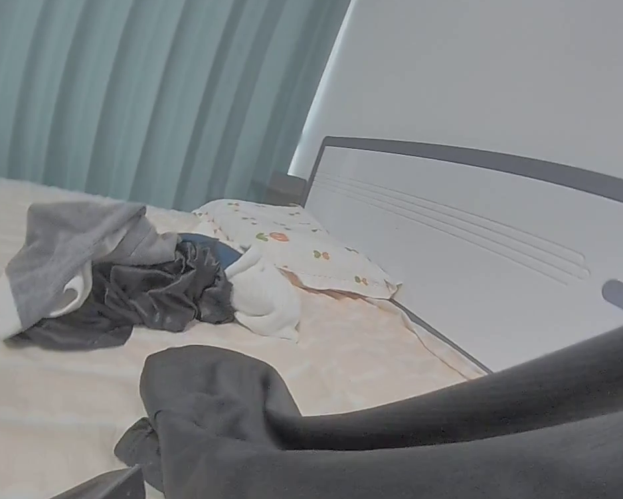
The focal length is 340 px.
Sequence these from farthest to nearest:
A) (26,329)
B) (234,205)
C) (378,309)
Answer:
(234,205), (378,309), (26,329)

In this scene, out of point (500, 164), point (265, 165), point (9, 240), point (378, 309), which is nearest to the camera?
point (9, 240)

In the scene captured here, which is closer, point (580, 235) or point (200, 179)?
point (580, 235)

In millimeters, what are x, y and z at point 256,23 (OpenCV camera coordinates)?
(-243, -1066, 1484)

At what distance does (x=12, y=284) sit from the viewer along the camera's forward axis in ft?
1.064

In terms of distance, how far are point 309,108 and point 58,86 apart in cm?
115.6

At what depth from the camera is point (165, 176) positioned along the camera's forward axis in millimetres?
1518

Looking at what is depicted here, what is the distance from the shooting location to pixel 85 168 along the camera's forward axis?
134.2cm

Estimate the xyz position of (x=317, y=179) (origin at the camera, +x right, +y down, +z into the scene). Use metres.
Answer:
(0.024, -0.287, 1.410)

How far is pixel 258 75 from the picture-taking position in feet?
5.171

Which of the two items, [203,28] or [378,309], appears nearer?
[378,309]

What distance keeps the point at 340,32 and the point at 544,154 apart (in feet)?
4.486

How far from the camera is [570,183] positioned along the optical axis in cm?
57.4

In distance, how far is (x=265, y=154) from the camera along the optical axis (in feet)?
5.706

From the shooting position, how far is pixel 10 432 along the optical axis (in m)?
0.185

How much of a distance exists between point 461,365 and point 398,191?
53.1 centimetres

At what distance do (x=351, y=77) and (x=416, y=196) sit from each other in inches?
31.28

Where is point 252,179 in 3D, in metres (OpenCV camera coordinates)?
(-0.297, -0.363, 1.755)

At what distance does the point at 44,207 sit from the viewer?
0.388m

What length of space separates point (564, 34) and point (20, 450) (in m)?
1.118

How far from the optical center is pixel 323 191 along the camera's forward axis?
52.95 inches

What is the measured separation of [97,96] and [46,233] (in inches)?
48.91

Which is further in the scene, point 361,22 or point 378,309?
point 361,22
